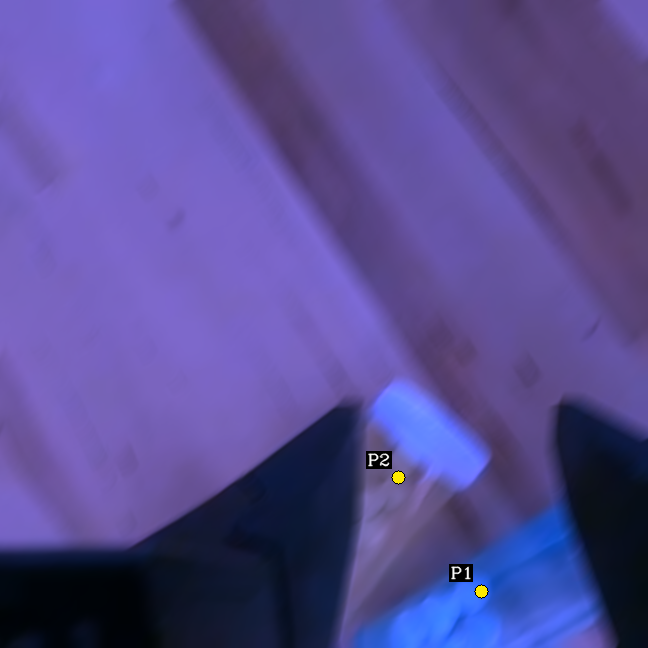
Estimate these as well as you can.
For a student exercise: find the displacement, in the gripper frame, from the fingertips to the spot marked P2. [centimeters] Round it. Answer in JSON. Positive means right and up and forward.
{"right_cm": -1, "up_cm": -3, "forward_cm": 2}
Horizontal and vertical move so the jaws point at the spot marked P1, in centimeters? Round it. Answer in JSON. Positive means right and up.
{"right_cm": 1, "up_cm": -5}
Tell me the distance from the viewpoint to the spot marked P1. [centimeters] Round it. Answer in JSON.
{"value_cm": 13}
